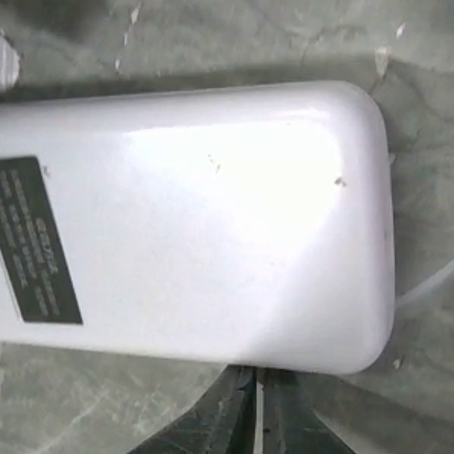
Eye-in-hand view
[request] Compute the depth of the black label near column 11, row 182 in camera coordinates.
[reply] 0.132 m or so.
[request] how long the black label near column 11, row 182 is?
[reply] Looks like 0.036 m.
